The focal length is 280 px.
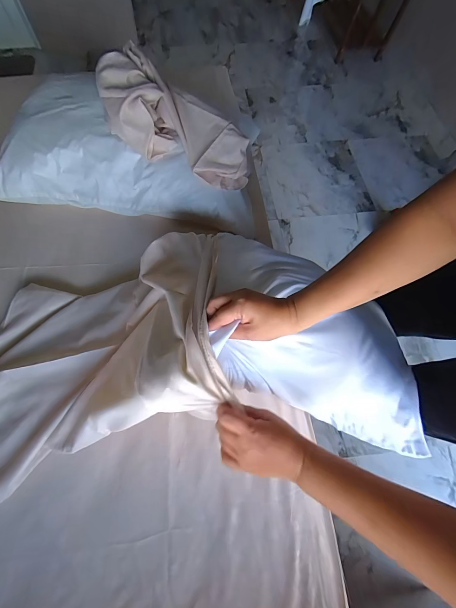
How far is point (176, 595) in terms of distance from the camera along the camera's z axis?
469 millimetres

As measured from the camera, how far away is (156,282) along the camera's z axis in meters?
0.463

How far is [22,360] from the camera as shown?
1.658ft

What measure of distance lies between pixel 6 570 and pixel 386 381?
0.698 meters

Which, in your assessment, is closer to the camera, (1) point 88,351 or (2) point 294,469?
(2) point 294,469

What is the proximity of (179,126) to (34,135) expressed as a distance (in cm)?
34.4

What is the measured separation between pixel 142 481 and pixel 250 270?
0.415 metres

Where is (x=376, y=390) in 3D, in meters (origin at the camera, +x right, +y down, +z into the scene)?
(0.253, 0.142, 0.521)

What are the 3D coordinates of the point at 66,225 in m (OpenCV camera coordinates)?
(-0.400, -0.199, 0.646)

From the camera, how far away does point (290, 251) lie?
1329 millimetres

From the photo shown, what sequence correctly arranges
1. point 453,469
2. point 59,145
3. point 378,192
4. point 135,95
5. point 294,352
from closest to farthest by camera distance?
point 294,352, point 135,95, point 59,145, point 453,469, point 378,192

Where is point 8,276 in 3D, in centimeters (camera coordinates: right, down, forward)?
(-51.0, -6.9, 60.8)

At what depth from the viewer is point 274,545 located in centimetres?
50.5

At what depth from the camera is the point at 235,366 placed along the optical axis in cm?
39.8

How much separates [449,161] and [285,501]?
6.053ft

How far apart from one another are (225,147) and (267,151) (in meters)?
1.092

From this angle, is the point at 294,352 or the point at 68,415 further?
the point at 68,415

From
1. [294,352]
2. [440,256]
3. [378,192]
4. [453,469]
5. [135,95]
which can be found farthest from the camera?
[378,192]

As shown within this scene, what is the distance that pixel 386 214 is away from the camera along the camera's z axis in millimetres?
1412

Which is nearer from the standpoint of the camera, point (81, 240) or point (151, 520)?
point (151, 520)

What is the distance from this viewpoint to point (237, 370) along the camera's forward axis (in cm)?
39.9

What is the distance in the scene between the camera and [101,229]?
66.7 centimetres

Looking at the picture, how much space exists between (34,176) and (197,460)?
0.710m
